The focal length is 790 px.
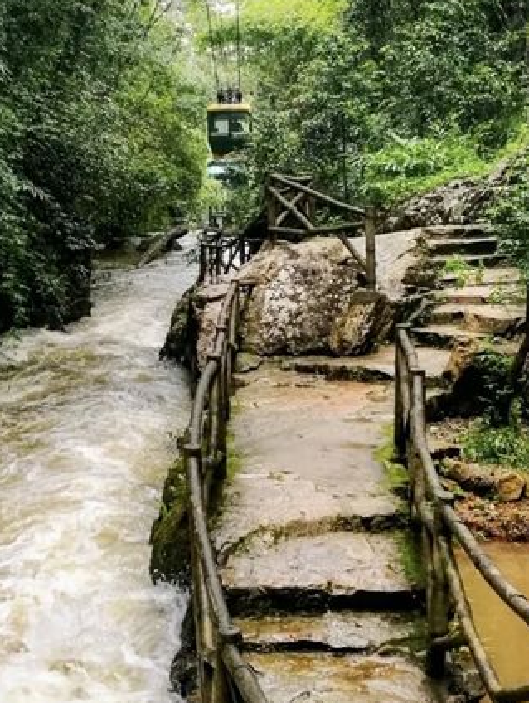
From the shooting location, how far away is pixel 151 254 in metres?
23.7

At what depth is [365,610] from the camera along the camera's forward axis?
15.3ft

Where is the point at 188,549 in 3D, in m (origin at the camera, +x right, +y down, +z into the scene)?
(-0.55, 1.35, 5.71)

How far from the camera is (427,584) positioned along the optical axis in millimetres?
4370

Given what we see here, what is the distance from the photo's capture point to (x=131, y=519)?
285 inches

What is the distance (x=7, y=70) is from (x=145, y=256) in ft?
39.9

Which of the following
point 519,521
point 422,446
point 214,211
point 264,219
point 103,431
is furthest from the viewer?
point 214,211

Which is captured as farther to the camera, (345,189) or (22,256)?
(345,189)

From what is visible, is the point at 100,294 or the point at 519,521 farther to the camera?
the point at 100,294

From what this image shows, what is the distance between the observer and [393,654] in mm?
4369

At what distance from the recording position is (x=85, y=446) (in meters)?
8.81

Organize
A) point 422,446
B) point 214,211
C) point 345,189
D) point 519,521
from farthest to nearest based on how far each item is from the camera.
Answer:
point 214,211 → point 345,189 → point 519,521 → point 422,446

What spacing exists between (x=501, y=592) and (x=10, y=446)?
6581mm

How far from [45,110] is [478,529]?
34.9 ft

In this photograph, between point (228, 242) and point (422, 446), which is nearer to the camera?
point (422, 446)

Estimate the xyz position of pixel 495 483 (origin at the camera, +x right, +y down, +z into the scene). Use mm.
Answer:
(1644, 918, 6140)

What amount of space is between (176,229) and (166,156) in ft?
12.9

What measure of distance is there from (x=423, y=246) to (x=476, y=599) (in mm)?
6901

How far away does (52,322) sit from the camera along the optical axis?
14.0m

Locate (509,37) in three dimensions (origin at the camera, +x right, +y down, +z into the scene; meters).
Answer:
(4.88, -6.29, 15.64)

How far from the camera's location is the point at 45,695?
4.98m

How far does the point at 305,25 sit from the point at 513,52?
540 cm

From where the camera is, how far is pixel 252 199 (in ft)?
62.0
